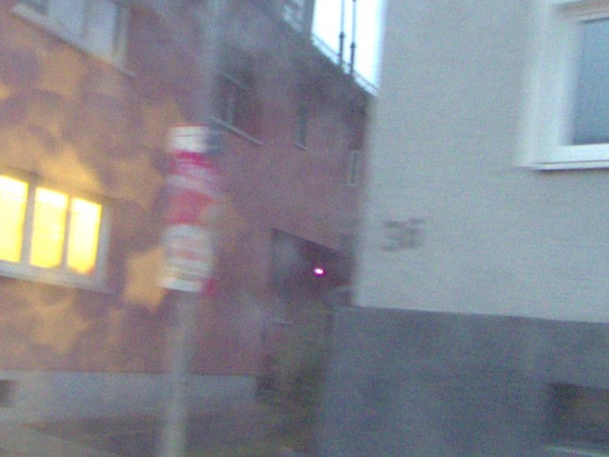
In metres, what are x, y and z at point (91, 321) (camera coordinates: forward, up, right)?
(11.53, -1.28, -3.08)

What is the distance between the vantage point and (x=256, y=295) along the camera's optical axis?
16178 mm

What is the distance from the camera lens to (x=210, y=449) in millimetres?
10781

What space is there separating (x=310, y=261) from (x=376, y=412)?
1400 cm

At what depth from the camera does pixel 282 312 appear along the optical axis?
19.6 m

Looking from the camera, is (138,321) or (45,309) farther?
(138,321)

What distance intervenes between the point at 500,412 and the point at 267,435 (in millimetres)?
7446

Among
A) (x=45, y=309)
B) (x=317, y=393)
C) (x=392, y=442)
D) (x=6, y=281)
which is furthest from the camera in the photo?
(x=45, y=309)

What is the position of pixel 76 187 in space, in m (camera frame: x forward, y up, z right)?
(11.29, 0.58, -3.20)

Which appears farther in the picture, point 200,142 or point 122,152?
point 122,152

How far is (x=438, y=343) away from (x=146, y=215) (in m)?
7.26

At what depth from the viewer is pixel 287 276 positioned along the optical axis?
19.8 meters

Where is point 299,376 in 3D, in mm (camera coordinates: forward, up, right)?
(7866, -1358, -45)

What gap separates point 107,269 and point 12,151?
2548 mm

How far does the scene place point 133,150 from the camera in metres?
12.4

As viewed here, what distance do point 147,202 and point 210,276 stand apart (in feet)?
25.3

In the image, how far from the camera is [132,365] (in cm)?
1248

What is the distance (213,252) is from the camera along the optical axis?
538cm

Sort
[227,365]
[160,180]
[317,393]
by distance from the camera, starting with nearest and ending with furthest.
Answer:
[317,393] < [160,180] < [227,365]

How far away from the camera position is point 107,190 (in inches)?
467

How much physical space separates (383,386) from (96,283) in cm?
637

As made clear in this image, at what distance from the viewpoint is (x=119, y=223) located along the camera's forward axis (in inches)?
476

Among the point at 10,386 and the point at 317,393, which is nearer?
the point at 317,393
